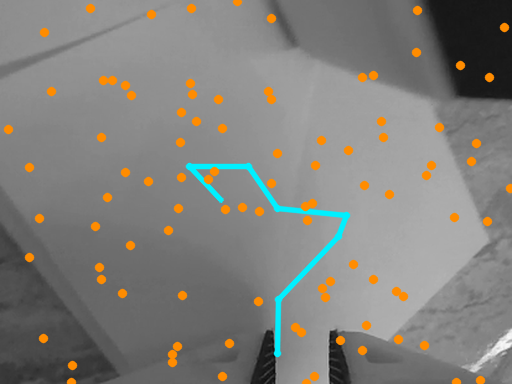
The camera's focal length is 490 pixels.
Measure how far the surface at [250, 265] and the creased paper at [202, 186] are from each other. 0.02 meters
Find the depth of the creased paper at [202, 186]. 0.10 meters
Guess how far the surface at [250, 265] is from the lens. 0.11 meters
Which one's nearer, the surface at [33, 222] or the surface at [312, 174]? The surface at [33, 222]
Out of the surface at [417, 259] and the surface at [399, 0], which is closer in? The surface at [399, 0]
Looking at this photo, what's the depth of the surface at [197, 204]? 0.10 meters
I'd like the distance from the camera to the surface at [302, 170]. 0.11 meters
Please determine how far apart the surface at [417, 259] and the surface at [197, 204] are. 0.06 meters
